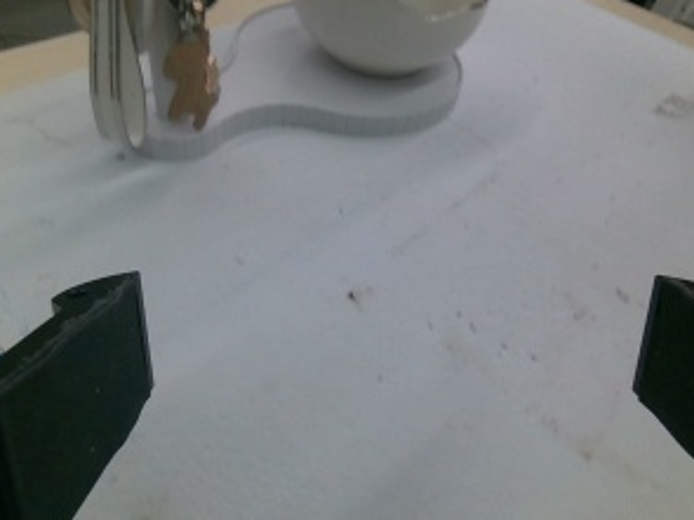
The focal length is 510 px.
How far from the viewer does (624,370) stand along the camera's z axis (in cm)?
24.2

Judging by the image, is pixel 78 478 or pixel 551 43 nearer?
pixel 78 478

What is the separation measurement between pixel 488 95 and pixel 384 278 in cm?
21.1

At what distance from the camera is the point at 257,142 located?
1.024 ft

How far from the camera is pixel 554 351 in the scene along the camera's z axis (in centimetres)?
24.2

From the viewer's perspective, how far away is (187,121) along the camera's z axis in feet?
0.95

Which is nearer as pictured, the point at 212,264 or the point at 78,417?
the point at 78,417

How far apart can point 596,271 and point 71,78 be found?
1.124 feet

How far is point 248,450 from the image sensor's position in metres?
0.19

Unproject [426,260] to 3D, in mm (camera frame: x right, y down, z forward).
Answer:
(42, 0, 270)

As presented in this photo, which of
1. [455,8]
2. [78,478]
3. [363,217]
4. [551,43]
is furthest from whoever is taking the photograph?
[551,43]

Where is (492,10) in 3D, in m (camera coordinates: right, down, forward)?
(0.143, -0.245, 0.503)

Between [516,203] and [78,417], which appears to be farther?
[516,203]

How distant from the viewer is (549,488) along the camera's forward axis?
7.83 inches

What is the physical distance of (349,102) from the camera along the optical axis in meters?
0.33

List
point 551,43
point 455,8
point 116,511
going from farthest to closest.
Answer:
point 551,43
point 455,8
point 116,511

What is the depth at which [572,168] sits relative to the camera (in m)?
0.34

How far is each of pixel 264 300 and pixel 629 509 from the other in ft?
0.57

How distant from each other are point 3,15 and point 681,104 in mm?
1903

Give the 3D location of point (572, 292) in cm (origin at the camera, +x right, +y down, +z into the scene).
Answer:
(11.9, 1.7, 26.9)

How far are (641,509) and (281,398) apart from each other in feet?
0.49

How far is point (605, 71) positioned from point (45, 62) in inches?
17.89

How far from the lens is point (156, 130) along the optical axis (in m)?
0.28
